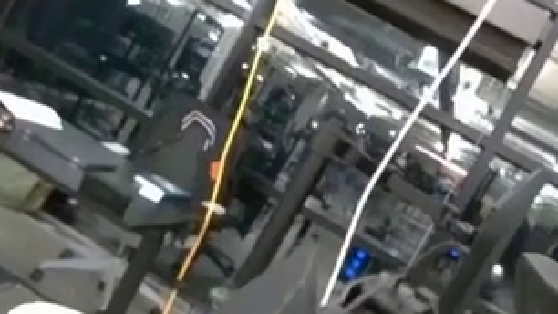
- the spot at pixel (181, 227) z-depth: 232 cm
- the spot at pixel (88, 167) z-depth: 226 cm
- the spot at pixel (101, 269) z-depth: 317 cm
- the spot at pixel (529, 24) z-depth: 312 cm
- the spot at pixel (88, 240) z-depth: 372 cm
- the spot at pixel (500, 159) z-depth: 334 cm
